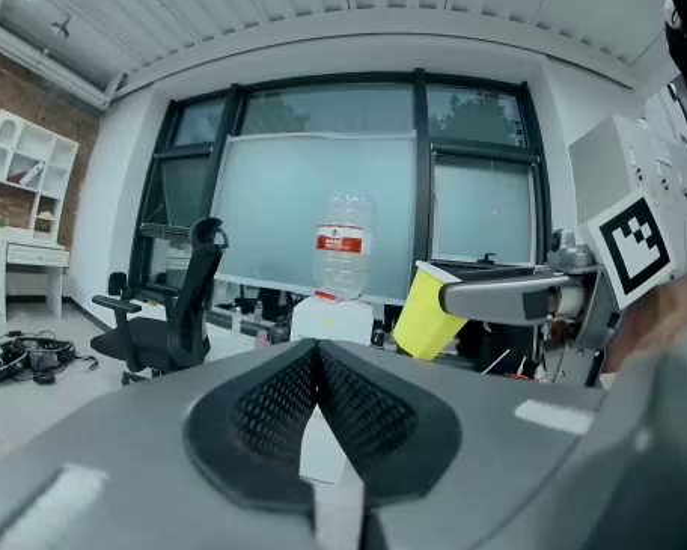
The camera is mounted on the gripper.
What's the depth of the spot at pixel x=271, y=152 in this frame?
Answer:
Somewhere near 60.2 in.
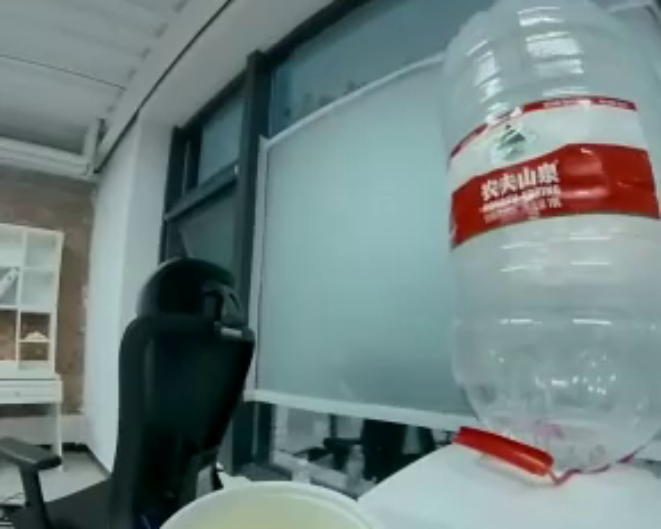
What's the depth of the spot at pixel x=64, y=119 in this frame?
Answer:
Somewhere near 90.1 in.
